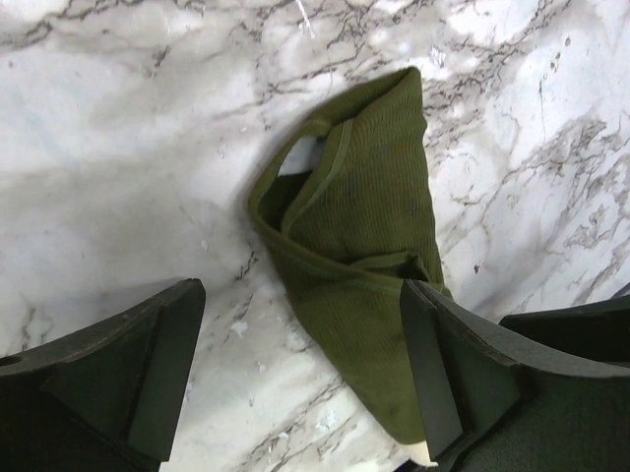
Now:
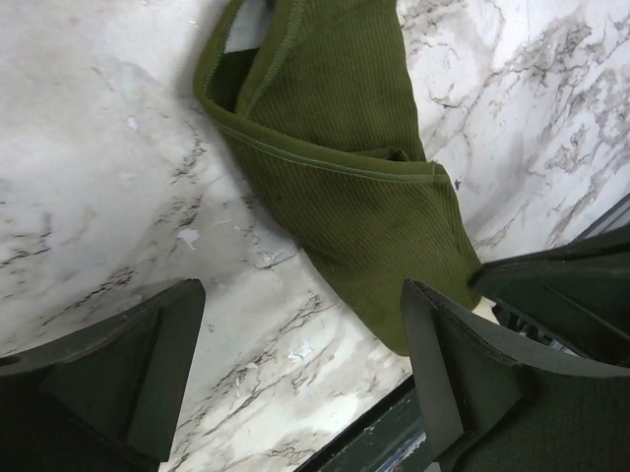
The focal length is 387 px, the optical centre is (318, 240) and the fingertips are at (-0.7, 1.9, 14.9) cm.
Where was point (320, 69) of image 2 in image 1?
[354, 189]
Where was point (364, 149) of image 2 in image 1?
[385, 253]
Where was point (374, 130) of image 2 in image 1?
[395, 236]
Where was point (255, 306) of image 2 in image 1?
[289, 383]
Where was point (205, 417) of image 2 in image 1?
out of view
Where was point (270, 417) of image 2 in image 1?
out of view
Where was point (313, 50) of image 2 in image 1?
[350, 176]
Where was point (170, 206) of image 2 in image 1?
[227, 305]
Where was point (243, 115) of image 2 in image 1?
[286, 228]
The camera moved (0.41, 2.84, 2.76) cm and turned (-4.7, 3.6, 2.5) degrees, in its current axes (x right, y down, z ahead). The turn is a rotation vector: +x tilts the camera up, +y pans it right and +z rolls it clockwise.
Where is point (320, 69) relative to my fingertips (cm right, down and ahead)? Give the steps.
Same point in image 1: (354, 189)
Lens distortion: small
With the camera's turn undone = (354, 189) rotated by (4.7, -3.6, -2.5) degrees = (327, 156)
Shift in y = 156 − 69 = 87 px
Pixels from centre = 156 − 240 = -84 px
Depth = (focal length × move down − pixels from centre × move ahead) / shift = (387 × 2.84 − (-84) × 2.76) / 87 = (1099.08 − (-231.84)) / 87 = 1330.92 / 87 = 15.3 cm
Right of the camera = (x − centre x) × depth / focal length = (320 − 318) × 15.3 / 387 = 0.1 cm
Down from the camera = (y − centre y) × depth / focal length = (69 − 240) × 15.3 / 387 = -6.8 cm
From the fingertips = (right, down, depth) − fingertips = (0.1, -6.8, 15.3) − (-0.7, 1.9, 14.9) = (0.8, -8.7, 0.4) cm
Between the fingers? no
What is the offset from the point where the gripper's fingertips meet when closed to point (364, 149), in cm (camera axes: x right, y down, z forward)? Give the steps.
Same point in image 1: (385, 253)
Lens distortion: small
With the camera's turn undone = (385, 253) rotated by (4.7, -3.6, -2.5) degrees = (360, 219)
Shift in y = 219 − 149 = 70 px
Pixels from centre = 219 − 240 = -21 px
Depth = (focal length × move down − pixels from centre × move ahead) / shift = (387 × 2.84 − (-21) × 2.76) / 70 = (1099.08 − (-57.96)) / 70 = 1157.04 / 70 = 16.5 cm
Right of the camera = (x − centre x) × depth / focal length = (364 − 318) × 16.5 / 387 = 2.0 cm
Down from the camera = (y − centre y) × depth / focal length = (149 − 240) × 16.5 / 387 = -3.9 cm
From the fingertips = (right, down, depth) − fingertips = (2.0, -3.9, 16.5) − (-0.7, 1.9, 14.9) = (2.7, -5.8, 1.6) cm
Between the fingers? no
